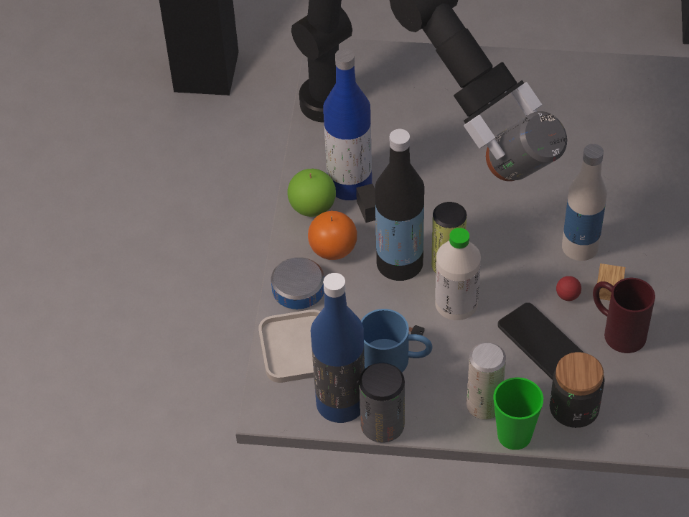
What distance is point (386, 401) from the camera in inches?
89.27

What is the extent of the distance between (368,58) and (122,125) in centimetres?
115.2

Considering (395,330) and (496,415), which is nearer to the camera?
(496,415)

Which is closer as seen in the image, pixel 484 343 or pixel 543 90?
pixel 484 343

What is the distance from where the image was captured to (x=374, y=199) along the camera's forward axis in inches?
102.75

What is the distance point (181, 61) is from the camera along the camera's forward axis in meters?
3.827

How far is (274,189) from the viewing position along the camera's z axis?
3.714 metres

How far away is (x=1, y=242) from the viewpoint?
3638 millimetres

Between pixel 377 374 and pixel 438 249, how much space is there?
25.0 centimetres

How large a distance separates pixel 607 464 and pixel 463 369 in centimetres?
26.5

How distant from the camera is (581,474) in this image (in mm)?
3214

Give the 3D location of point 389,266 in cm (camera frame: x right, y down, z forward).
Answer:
(7.2, 1.3, 252.5)

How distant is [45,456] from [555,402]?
133.5 centimetres

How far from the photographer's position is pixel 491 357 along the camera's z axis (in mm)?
2287

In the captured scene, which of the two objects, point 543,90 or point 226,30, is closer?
point 543,90

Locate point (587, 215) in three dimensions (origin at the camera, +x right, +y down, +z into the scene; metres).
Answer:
(0.380, -0.068, 2.472)

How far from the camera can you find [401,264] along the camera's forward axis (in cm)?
251.4
